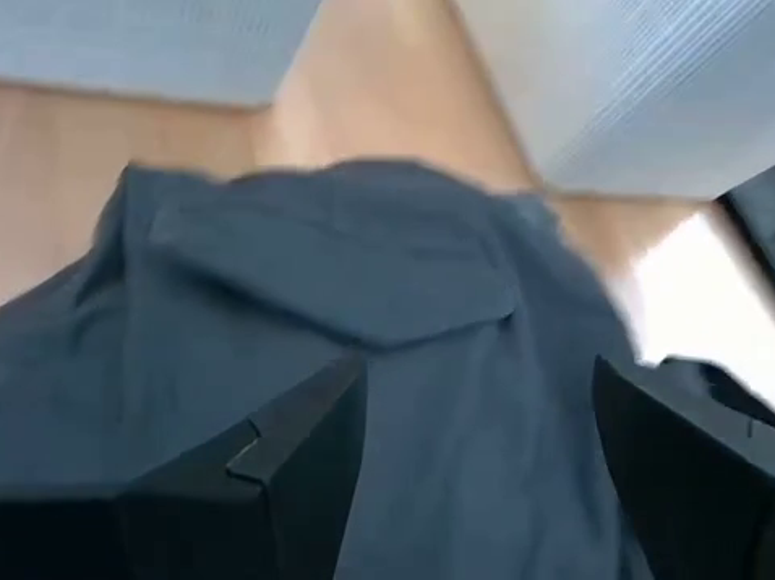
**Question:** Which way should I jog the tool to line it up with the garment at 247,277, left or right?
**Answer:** Left for the garment at 247,277.

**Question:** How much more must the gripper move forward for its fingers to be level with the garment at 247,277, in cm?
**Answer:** Close to 8.0 cm.

